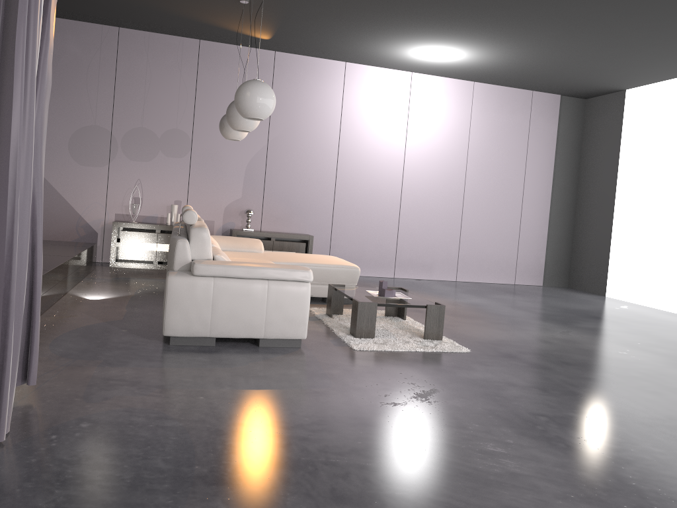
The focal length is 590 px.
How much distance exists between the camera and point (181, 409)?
8.58 ft

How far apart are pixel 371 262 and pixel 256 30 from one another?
3.53m

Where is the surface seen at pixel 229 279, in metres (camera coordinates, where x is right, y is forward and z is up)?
(-0.70, 3.77, -0.35)

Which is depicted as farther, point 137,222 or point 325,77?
point 325,77

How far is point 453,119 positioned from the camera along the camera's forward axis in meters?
8.68

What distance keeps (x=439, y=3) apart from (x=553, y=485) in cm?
466

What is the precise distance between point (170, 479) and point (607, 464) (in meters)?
1.74

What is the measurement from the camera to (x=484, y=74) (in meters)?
8.24

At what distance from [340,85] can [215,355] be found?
5456 mm

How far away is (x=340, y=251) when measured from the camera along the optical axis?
8.34m

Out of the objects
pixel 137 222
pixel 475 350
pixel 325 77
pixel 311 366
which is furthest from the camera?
pixel 325 77

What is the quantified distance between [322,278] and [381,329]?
1233mm

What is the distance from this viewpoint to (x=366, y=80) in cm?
830

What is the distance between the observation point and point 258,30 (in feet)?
23.1

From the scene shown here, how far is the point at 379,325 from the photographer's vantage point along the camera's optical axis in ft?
16.0

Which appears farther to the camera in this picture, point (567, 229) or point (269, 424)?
point (567, 229)

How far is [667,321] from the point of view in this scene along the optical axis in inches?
258

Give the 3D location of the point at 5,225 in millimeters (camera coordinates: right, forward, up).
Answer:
(-1156, 2034, -3)

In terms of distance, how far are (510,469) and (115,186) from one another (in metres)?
6.48

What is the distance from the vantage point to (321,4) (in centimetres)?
597

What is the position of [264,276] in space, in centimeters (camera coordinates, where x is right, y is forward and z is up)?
(-48, 380, -33)

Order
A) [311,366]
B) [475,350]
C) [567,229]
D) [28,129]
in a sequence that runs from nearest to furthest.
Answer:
1. [28,129]
2. [311,366]
3. [475,350]
4. [567,229]

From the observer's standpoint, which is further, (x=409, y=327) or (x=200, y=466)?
(x=409, y=327)
